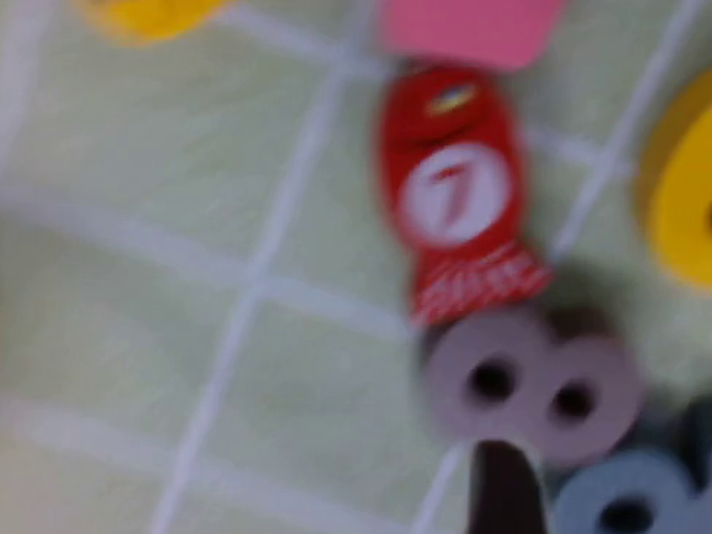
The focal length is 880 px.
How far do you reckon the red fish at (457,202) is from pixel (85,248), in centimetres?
6.2 centimeters
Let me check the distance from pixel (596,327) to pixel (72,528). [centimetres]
10.4 centimeters
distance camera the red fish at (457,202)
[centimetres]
13.4 centimeters
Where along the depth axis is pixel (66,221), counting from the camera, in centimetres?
14.5 centimeters
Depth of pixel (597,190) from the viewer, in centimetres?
14.7 centimeters
